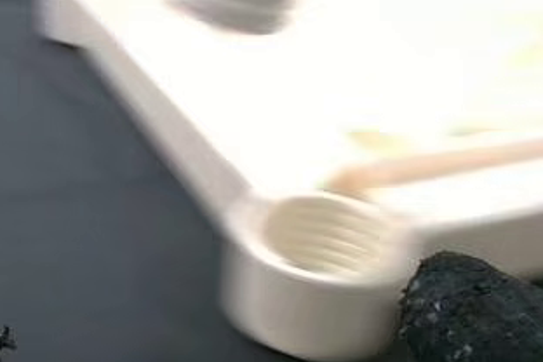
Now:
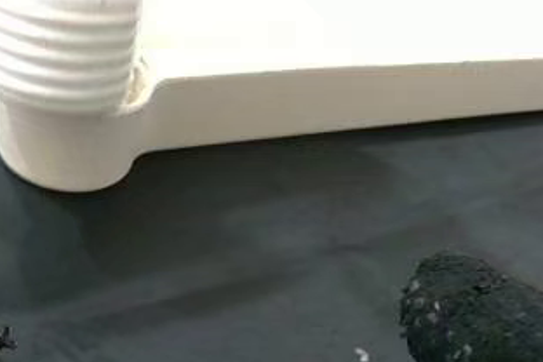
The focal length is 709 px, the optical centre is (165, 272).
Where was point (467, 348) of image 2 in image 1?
on the gripper
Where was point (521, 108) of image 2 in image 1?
out of view
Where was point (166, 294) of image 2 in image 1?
out of view
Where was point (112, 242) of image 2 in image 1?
out of view
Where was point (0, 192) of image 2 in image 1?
out of view
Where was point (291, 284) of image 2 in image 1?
out of view
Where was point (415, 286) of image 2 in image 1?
on the gripper
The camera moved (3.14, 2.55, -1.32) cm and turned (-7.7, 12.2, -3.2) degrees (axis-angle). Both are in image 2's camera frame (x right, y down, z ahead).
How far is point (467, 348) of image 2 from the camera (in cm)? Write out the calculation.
Match in image 1: it moves with the camera, so can't triangulate
Estimated depth ~ 8.6 cm
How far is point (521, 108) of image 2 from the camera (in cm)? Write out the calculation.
Match in image 1: out of view, so can't triangulate
Estimated depth ~ 39.2 cm
